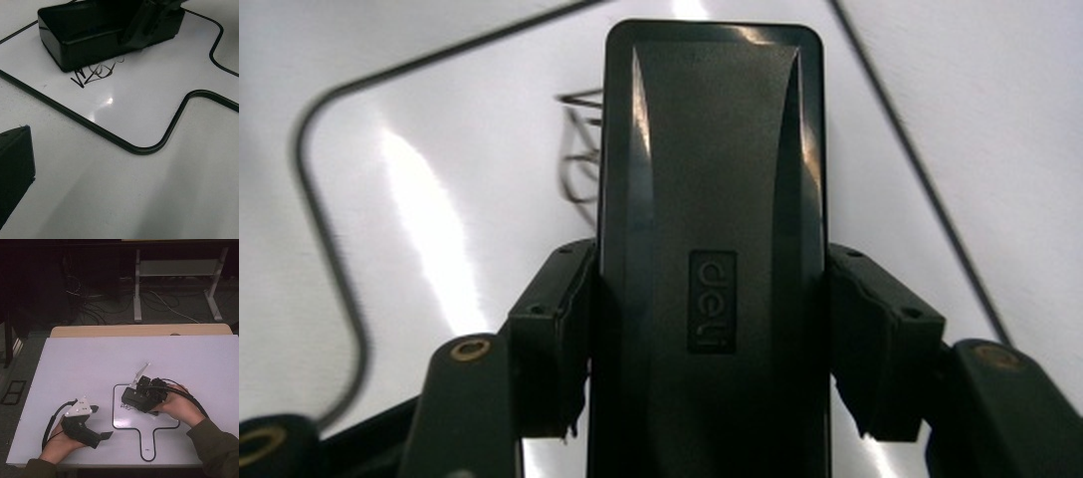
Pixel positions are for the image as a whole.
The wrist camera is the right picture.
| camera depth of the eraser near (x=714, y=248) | 78 mm |
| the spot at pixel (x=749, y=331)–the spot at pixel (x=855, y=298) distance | 18 mm |
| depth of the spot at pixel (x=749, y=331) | 75 mm |
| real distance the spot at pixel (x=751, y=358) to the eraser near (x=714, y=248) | 20 mm |
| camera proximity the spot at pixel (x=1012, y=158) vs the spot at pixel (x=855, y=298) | The spot at pixel (x=855, y=298) |
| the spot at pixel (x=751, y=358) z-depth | 75 mm |
